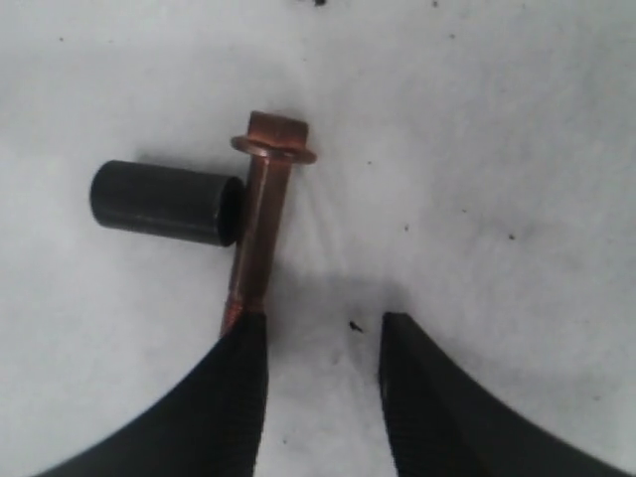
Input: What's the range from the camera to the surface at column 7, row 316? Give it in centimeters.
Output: 14.1 centimeters
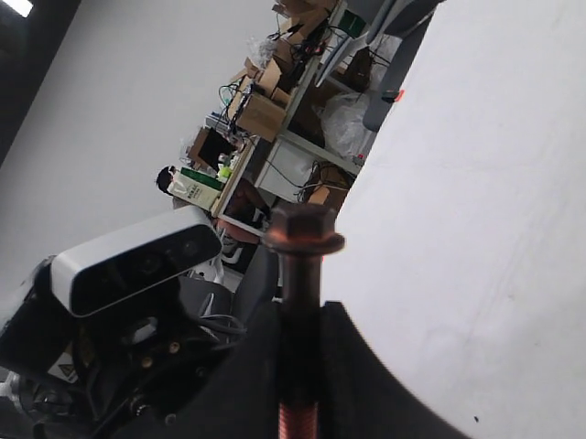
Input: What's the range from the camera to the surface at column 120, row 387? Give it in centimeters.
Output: 16.5 centimeters
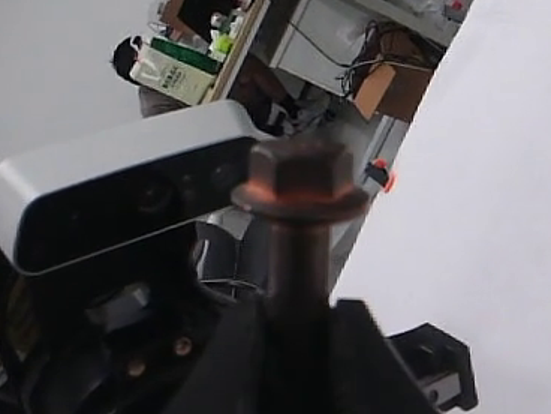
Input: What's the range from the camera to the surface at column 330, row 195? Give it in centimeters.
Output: 9.3 centimeters
